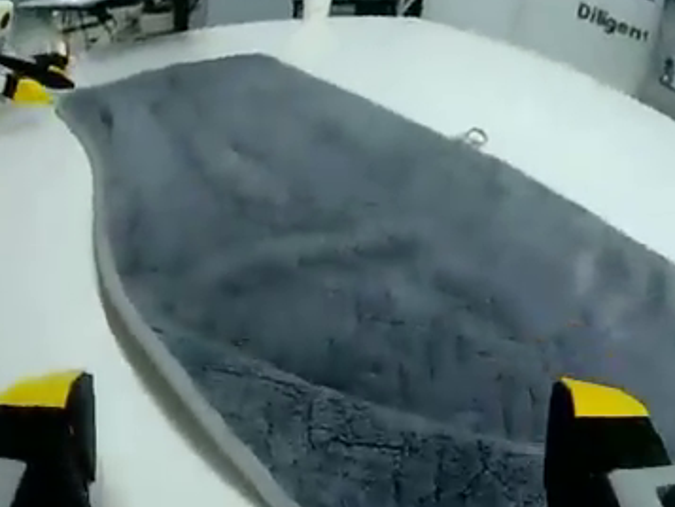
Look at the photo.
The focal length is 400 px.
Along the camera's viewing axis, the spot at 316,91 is 43.6cm out.
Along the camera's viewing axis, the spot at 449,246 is 24.9cm out.
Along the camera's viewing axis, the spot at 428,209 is 27.9cm out.
